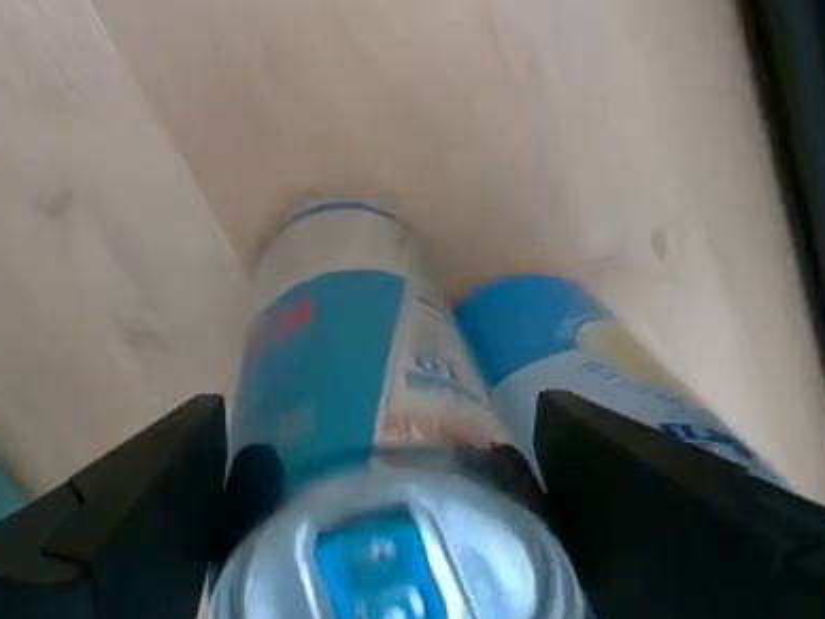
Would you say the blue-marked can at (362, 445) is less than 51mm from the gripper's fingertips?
yes
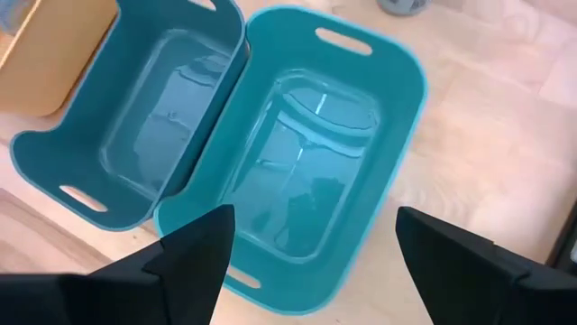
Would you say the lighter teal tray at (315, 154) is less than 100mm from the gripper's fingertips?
no
